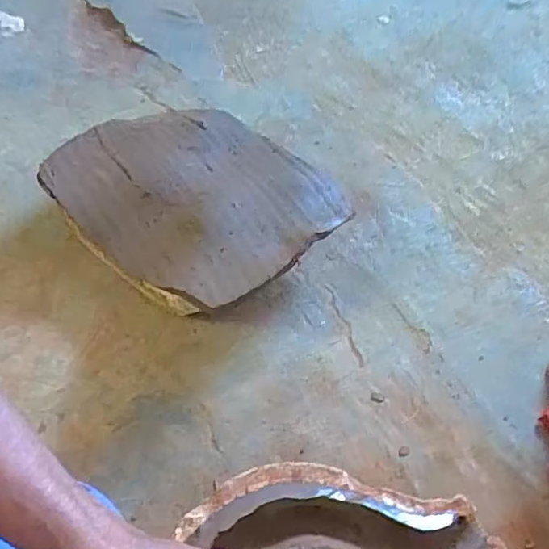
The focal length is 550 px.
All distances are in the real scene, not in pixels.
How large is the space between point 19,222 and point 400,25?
2.291 feet

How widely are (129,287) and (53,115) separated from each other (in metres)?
0.320

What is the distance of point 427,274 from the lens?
0.663 m

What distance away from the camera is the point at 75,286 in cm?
61.8

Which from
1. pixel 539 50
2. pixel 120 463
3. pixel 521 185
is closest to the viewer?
pixel 120 463

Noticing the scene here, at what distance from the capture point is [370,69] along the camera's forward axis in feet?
2.863

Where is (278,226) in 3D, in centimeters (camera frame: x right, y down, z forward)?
(0.5, -5.3, 60.0)

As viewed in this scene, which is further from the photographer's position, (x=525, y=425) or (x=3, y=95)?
(x=3, y=95)

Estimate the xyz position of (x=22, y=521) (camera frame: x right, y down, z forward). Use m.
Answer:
(-0.143, 0.139, 0.309)

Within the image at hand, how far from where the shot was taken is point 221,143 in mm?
691

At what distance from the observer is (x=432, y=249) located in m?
0.684

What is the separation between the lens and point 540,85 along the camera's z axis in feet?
2.909

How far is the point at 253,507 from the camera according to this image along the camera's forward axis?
444 millimetres

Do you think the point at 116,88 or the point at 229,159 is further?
the point at 116,88

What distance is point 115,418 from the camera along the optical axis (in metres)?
0.540

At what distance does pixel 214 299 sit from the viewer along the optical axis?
53.6 centimetres

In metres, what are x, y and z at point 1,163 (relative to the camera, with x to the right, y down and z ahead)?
(-0.364, -0.148, 0.729)

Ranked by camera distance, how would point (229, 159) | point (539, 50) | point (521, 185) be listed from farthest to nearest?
1. point (539, 50)
2. point (521, 185)
3. point (229, 159)

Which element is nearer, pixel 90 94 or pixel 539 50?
pixel 90 94

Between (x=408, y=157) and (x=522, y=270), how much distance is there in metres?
0.218

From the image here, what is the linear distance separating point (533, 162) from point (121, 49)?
26.12 inches

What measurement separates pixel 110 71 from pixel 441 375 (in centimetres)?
64.6

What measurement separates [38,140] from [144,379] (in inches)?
15.41
